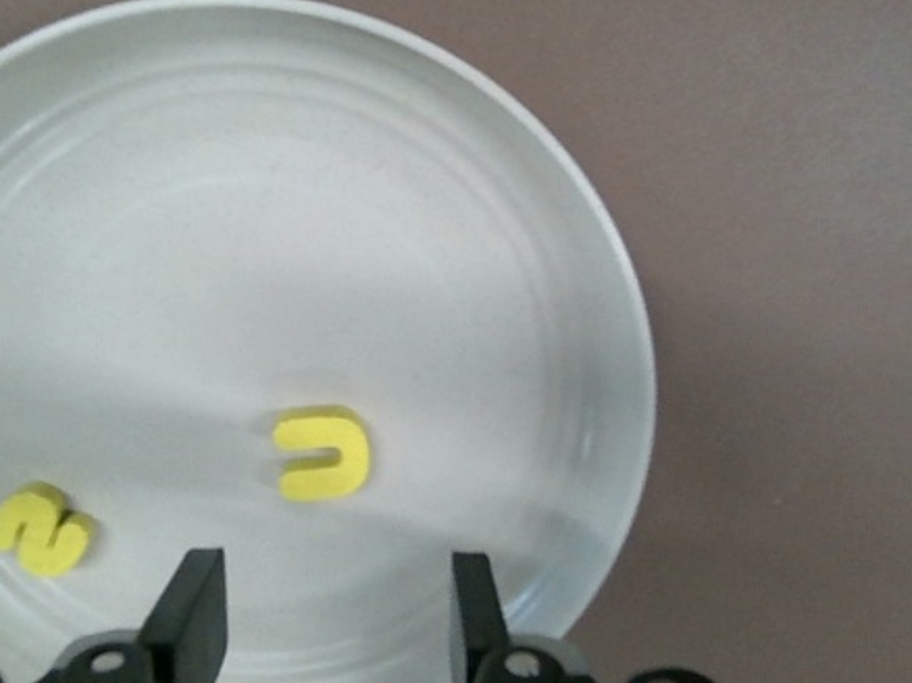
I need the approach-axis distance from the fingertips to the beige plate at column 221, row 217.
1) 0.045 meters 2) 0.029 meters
1
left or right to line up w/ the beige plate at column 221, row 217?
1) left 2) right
1
